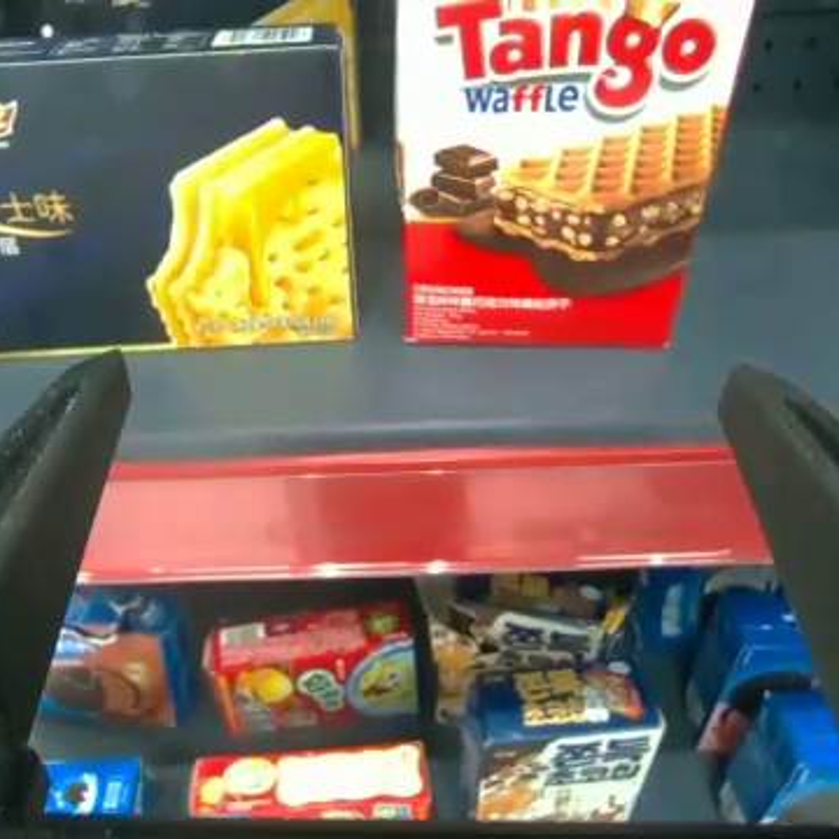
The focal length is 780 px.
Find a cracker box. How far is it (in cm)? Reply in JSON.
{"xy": [562, 94], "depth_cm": 23.1}
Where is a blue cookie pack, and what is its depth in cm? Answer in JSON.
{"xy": [791, 784], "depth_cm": 47.0}
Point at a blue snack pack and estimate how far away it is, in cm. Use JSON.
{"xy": [92, 784], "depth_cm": 49.0}
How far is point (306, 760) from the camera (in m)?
0.505
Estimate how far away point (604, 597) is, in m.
0.516
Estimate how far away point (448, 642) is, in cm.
54.7
